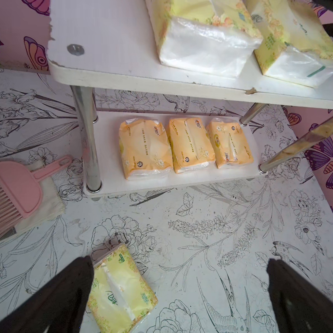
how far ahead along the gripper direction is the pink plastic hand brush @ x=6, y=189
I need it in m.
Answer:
That'd be 0.241 meters.
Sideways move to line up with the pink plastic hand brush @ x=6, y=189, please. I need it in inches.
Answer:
Estimate: 13.4 inches to the left.
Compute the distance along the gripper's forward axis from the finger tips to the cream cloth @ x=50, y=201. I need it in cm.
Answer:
25.5 centimeters forward.
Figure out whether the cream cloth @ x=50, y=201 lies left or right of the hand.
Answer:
Pretty sure it's left.
